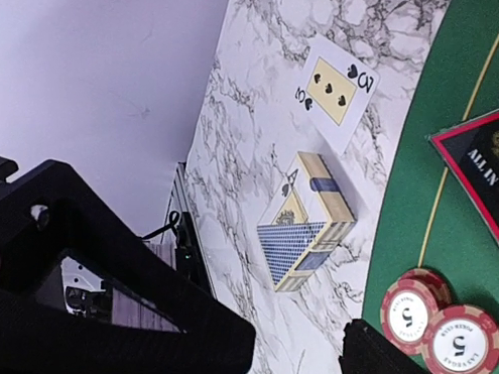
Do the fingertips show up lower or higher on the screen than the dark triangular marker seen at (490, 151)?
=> lower
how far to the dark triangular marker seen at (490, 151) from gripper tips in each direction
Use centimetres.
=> right: 11.3, then up: 4.5, then forward: 4.1
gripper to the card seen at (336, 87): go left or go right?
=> right
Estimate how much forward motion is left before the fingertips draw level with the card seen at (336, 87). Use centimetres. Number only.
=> 17.6
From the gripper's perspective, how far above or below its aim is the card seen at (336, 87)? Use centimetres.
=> up: 3.8
